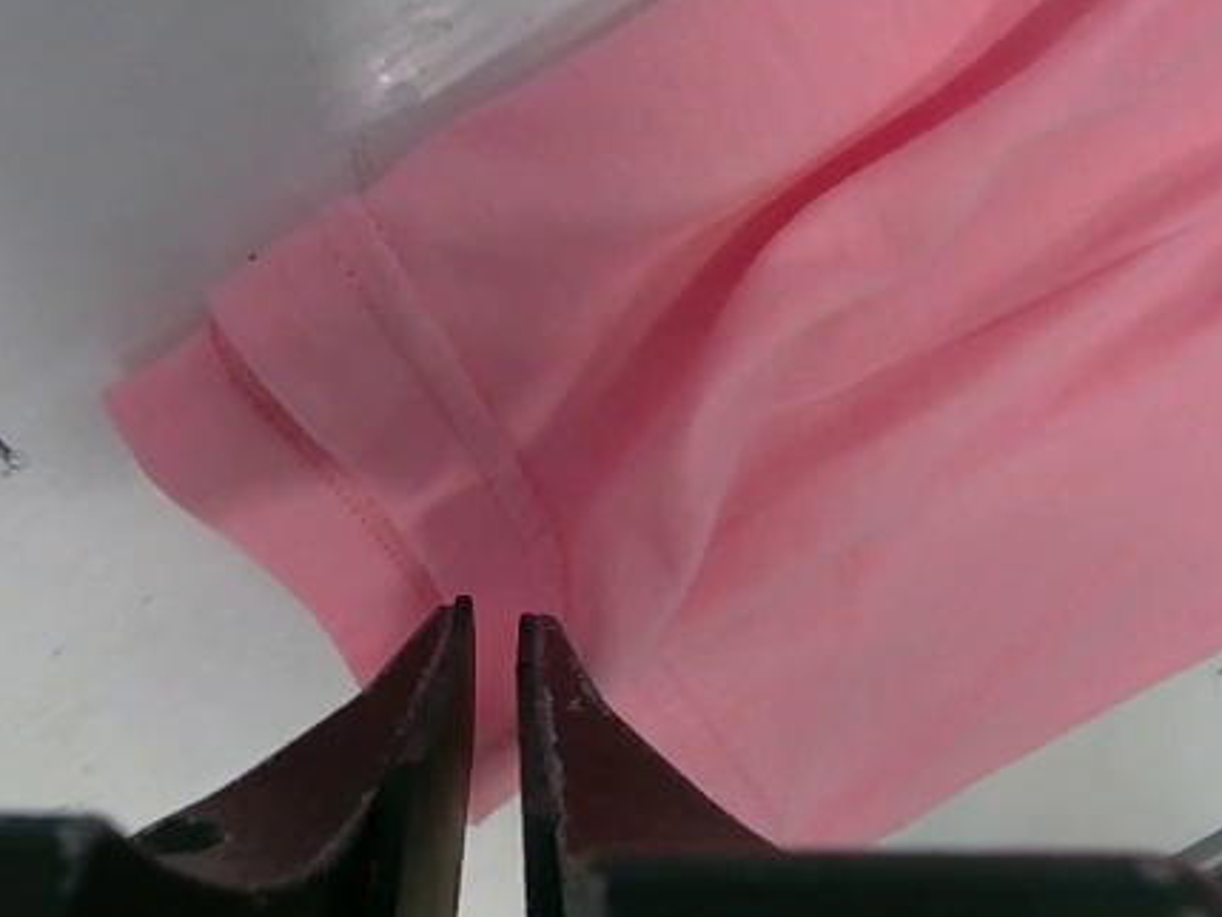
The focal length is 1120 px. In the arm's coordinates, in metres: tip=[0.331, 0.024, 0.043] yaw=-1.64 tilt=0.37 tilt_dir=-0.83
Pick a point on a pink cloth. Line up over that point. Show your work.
Pink cloth: at (927, 337)
Where the gripper would land: (453, 506)
Gap right in the picture ≈ 0.080 m
Gap up in the picture ≈ 0.018 m
Picture right, in the arm's axes = (cos(yaw), sin(yaw)) = (cos(-1.64), sin(-1.64)) = (-0.069, -0.998)
Picture up, in the arm's axes = (-sin(yaw), cos(yaw)) = (0.998, -0.069)
Move = gap right · picture right + gap up · picture up = 0.080 · (-0.069, -0.998) + 0.018 · (0.998, -0.069) = (0.012, -0.081) m
Goal = tip + move = (0.331, 0.024) + (0.012, -0.081) = (0.343, -0.057) m
Length of the move = √(0.012² + (-0.081)²) = 0.082 m
Lined up to begin with (within 0.02 m)? 0.082 ≥ 0.02, so no
